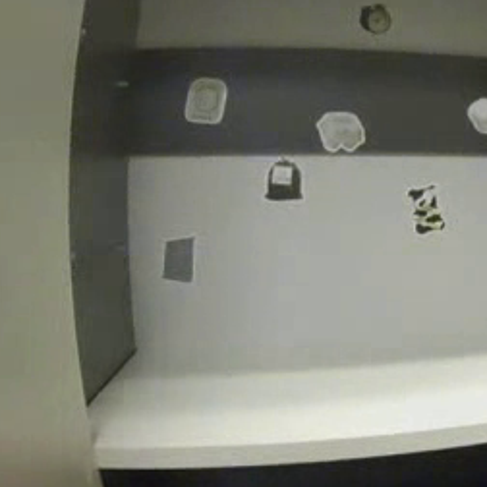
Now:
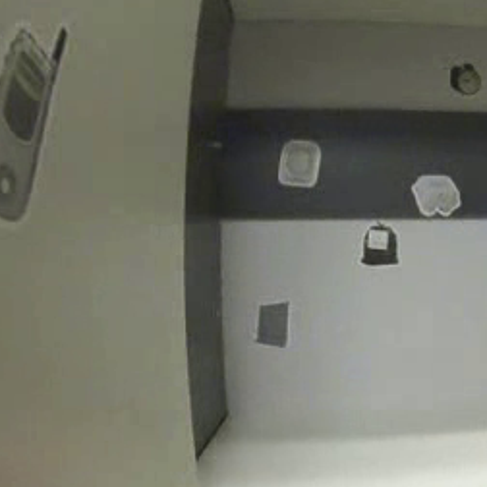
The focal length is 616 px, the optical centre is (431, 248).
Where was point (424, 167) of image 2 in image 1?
[330, 104]
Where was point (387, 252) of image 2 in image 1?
[291, 187]
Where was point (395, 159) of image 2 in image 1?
[301, 96]
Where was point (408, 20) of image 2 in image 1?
out of view
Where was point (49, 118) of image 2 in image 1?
out of view
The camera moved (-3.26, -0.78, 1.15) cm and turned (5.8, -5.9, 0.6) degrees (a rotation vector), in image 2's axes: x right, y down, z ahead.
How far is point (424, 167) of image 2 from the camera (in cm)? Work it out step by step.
Match in image 1: (330, 104)
Lens distortion: too large to triangulate
Depth ~ 59.0 cm
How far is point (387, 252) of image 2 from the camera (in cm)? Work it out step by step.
Match in image 1: (291, 187)
Lens distortion: too large to triangulate
Depth ~ 58.2 cm
